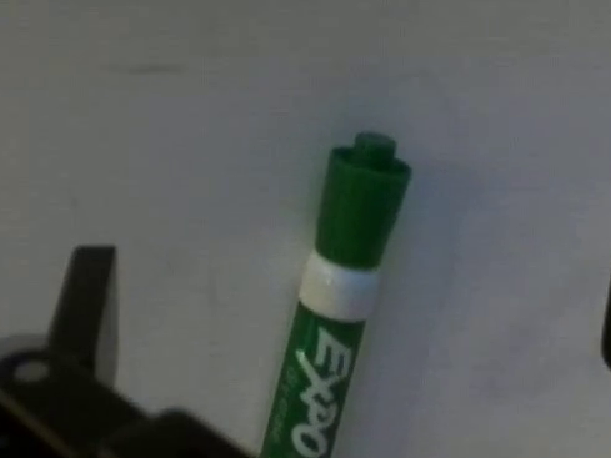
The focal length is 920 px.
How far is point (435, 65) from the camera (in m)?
0.21
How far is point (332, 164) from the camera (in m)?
0.20
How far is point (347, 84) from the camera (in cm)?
20.6
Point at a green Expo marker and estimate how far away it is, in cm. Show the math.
Pixel: (369, 176)
Edge pixels: (299, 300), (365, 319)
Apparent size = √((365 - 299)² + (319 - 300)²) = 69 px
Physical size ≈ 1.5 cm
Distance = focal length × physical size / apparent size = 920 × 1.5 / 69 = 20.0 cm
